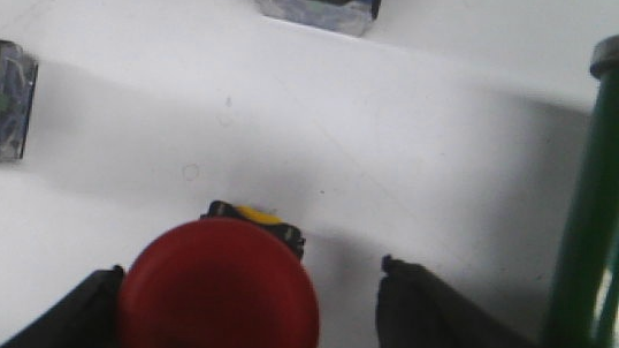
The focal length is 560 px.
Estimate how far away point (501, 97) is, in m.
0.18
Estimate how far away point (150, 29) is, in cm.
18.7
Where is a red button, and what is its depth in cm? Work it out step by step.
Position in the image: (219, 319)
Edge pixels: (119, 322), (318, 322)
Apparent span = 318 - 119 = 199 px
Physical span: about 3.7 cm
Distance from the camera = focal length * physical span / apparent span = 560 * 3.7 / 199 = 10.4 cm
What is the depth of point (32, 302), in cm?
18.4
